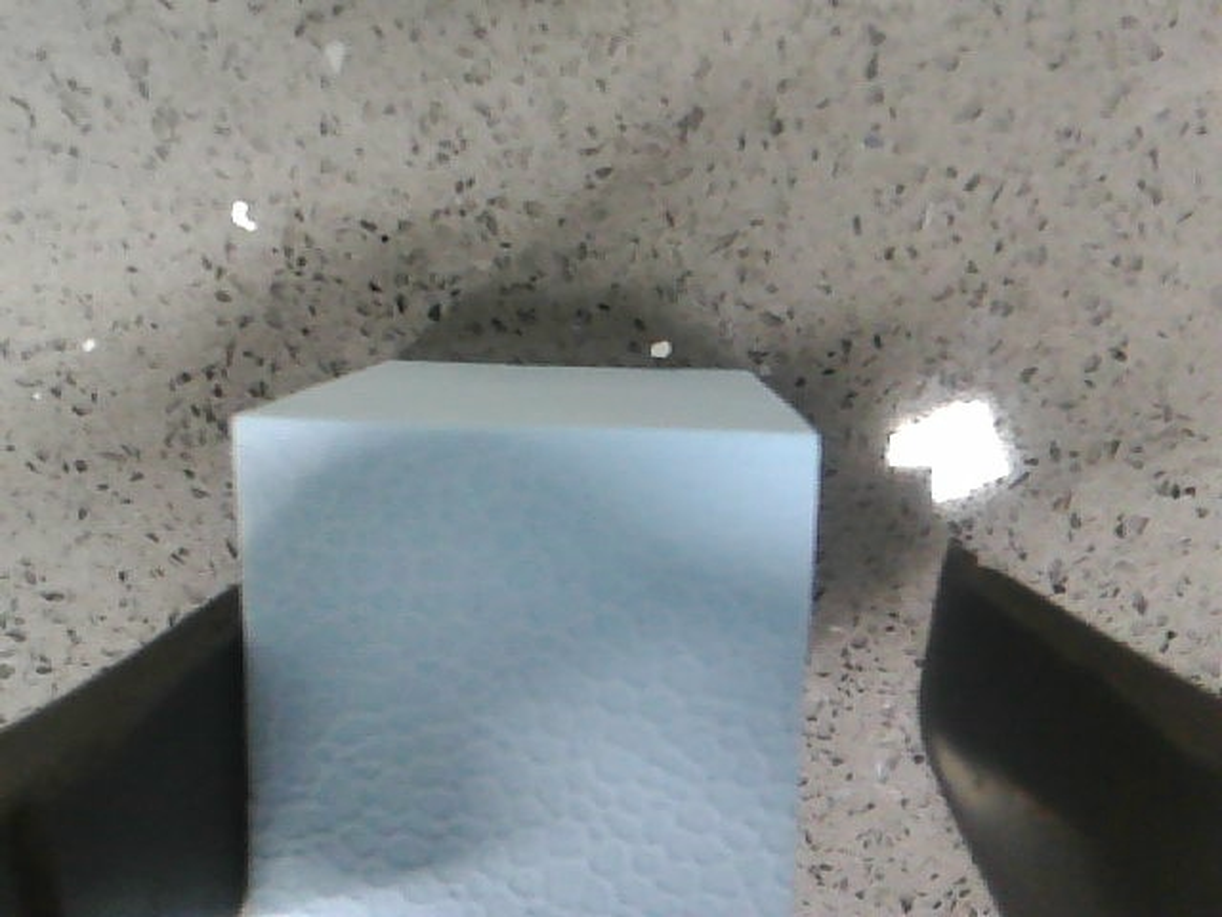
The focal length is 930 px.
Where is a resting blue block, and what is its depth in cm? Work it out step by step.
Pixel: (527, 577)
Edge pixels: (247, 639), (806, 639)
Span in pixels = 806 - 247 = 559 px
True span ≈ 5.8 cm
Depth = focal length · true span / span in pixels = 930 · 5.8 / 559 = 9.6 cm
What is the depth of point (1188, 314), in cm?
15.0
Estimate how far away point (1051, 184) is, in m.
0.148
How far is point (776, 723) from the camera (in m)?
0.098
